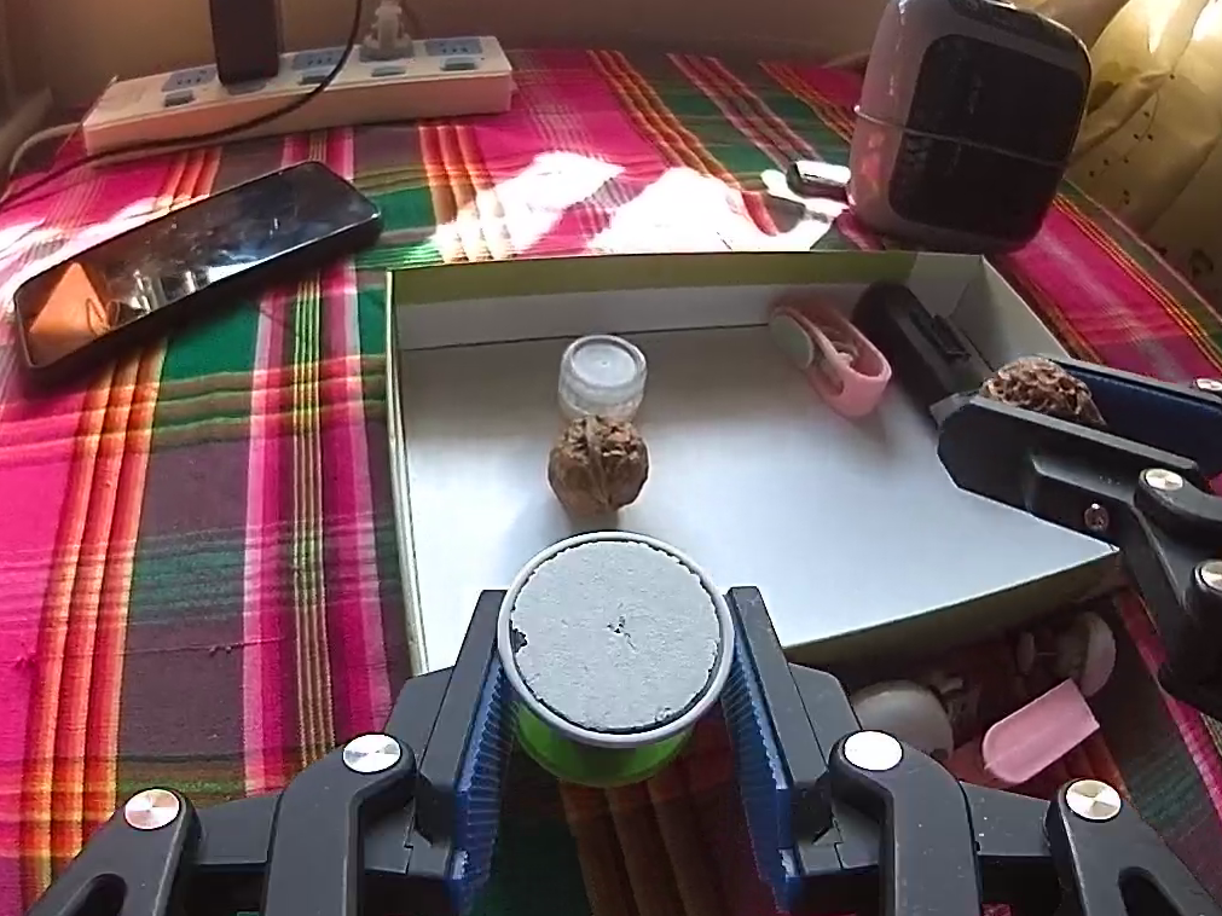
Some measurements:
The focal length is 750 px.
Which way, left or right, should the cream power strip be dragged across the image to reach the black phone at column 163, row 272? left
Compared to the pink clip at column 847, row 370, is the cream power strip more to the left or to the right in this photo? left
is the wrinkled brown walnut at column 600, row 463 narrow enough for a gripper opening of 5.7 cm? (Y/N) Y
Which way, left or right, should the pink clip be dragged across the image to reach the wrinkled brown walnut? left
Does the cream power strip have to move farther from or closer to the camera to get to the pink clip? closer
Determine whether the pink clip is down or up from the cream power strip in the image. down
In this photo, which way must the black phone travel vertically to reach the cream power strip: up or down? up
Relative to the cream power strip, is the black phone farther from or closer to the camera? closer
